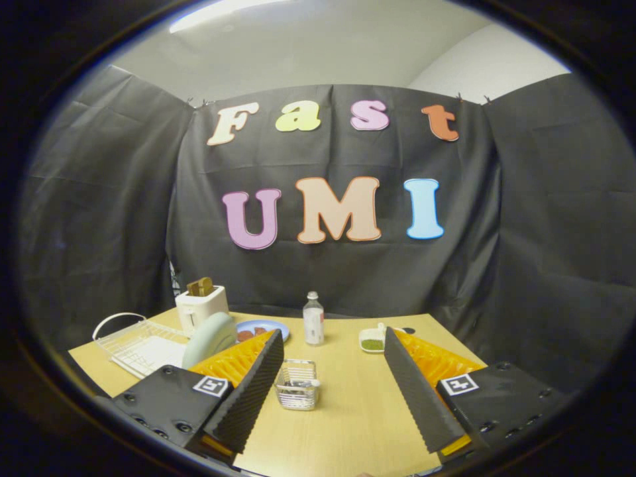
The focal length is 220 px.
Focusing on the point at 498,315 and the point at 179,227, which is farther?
the point at 179,227

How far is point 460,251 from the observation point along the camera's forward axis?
80.6cm

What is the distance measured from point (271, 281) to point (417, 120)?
118.1 cm

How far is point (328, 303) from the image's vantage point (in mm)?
959

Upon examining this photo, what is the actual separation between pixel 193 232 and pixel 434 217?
1169mm

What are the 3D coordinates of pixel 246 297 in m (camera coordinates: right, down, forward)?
(-0.368, 0.335, 1.014)

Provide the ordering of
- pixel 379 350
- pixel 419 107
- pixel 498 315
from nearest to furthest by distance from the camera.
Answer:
pixel 379 350
pixel 498 315
pixel 419 107

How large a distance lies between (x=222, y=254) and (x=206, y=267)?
0.439 feet

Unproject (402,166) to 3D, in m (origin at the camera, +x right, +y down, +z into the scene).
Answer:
(0.375, -0.382, 0.888)

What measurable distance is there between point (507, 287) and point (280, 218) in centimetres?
109.8

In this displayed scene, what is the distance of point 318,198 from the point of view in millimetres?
941

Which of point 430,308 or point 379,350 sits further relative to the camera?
point 430,308

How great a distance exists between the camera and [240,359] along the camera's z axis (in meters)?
0.096

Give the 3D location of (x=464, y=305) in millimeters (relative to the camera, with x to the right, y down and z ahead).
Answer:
(647, 339, 763)

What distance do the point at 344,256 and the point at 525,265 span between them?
2.677 feet

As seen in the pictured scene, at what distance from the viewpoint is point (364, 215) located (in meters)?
0.913

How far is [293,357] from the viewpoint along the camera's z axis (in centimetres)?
52.3

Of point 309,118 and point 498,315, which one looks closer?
point 498,315

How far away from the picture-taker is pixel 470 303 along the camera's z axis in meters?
0.764

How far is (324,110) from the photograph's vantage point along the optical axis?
93.4 cm

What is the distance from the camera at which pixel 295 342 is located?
2.017ft

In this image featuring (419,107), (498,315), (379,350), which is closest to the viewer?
(379,350)

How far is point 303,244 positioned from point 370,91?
3.359 feet
